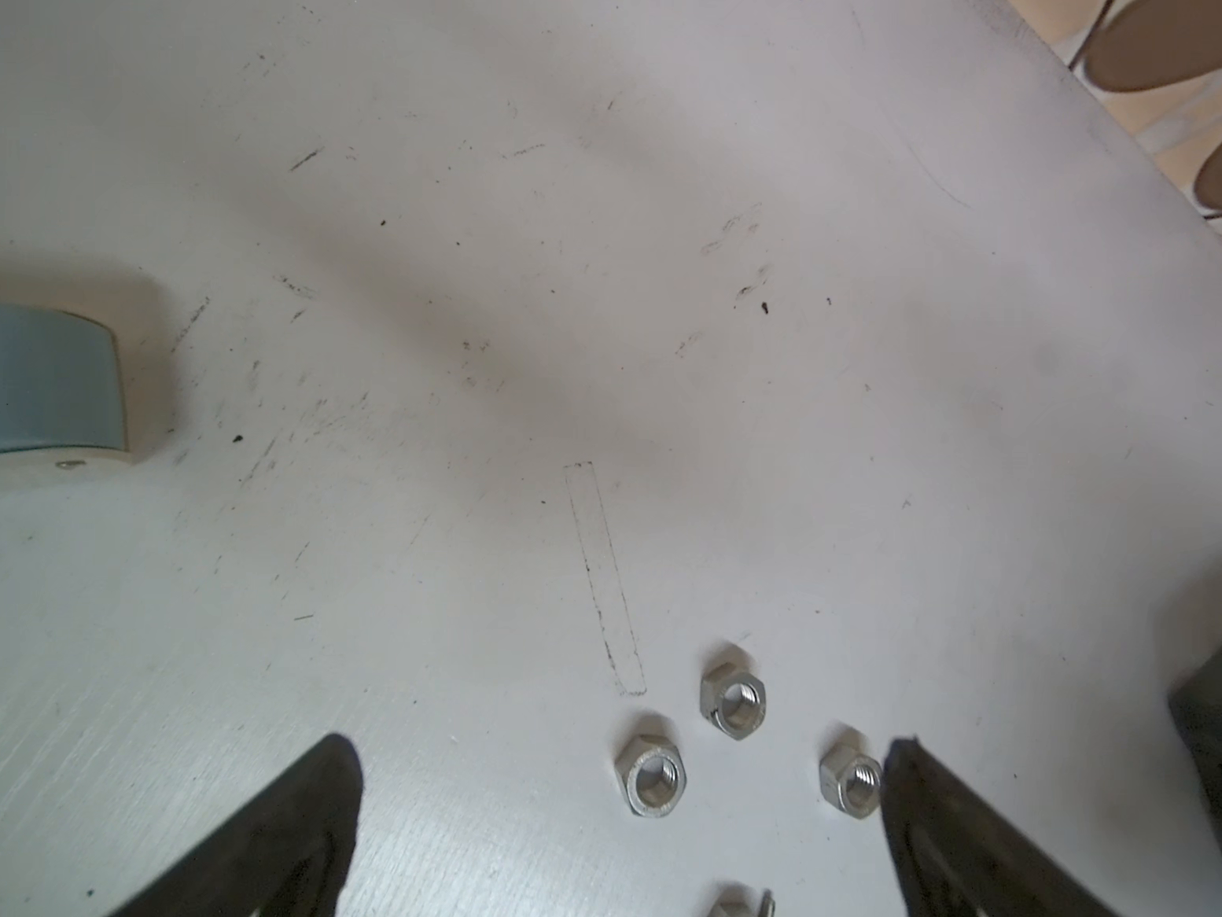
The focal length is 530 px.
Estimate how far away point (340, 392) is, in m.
0.188
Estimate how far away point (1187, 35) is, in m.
0.335
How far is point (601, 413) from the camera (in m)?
0.219
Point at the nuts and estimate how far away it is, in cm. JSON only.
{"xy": [731, 701], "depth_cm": 22.1}
